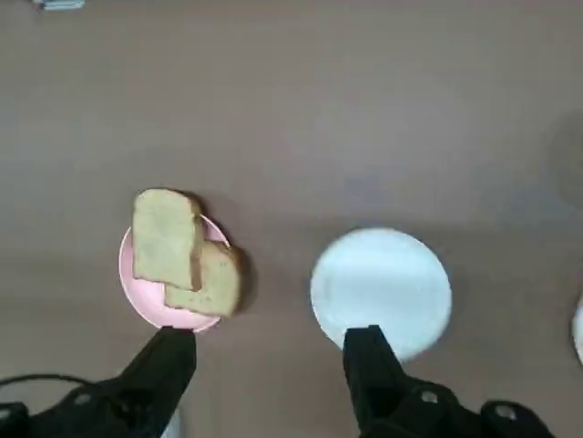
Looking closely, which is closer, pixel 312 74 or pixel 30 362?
pixel 312 74

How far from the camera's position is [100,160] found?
574mm

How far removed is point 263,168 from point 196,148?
111 mm

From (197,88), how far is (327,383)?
483 mm

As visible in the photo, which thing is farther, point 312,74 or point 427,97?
point 312,74

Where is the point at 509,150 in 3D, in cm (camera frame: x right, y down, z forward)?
(27.1, -9.1, 44.0)

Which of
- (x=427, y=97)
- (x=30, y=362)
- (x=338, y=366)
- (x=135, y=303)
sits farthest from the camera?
(x=30, y=362)

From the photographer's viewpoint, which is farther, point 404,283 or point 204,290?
point 204,290

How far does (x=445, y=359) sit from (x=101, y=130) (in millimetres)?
629

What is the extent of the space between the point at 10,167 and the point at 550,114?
83.6cm

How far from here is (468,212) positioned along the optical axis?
0.46 metres

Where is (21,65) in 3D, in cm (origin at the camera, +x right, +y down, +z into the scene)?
(-45.8, -26.4, 58.7)

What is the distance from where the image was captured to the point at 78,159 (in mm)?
583

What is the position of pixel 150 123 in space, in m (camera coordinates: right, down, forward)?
(-0.224, -0.154, 0.547)

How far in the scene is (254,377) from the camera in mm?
556

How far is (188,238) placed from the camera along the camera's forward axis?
0.50 metres

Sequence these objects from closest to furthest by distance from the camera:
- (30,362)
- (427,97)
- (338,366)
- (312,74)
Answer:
(427,97)
(312,74)
(338,366)
(30,362)

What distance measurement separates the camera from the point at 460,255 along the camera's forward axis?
1.533 feet

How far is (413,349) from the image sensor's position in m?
0.48

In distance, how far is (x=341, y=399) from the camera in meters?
0.53

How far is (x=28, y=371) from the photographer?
661 mm

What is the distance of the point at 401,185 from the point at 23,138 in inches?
24.92

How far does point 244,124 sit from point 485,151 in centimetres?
32.7
